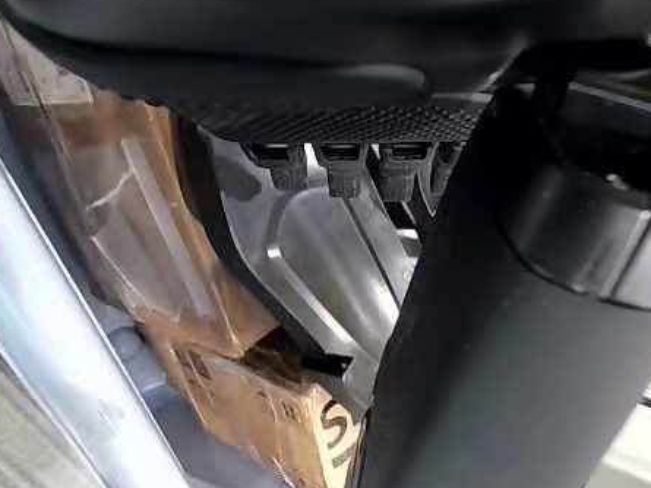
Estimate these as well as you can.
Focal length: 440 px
**Q: distance between the surface at (269, 371) and the surface at (388, 364)? Tell me briefly.**
About 0.279 metres.

**What depth would a depth sensor at the camera report for the surface at (474, 97)? Tell me briefly.**
Roughly 0.064 metres from the viewpoint.

**Which is more close to camera, the surface at (269, 371) or the surface at (388, 364)? Answer in a sentence.**
I'd say the surface at (388, 364).

**At what distance from the camera does the surface at (288, 291) appear? Tell me briefly.**
Estimated at 0.289 metres.

**I want to know how far the surface at (618, 34) is from the camera. Tell me briefly.**
About 0.046 metres from the camera.

**Camera distance of the surface at (385, 91)? Answer in a sentence.**
I'd estimate 0.058 metres.

**Guess how far the surface at (324, 2) is from the lens. Tell me briefly.**
0.047 metres, roughly.

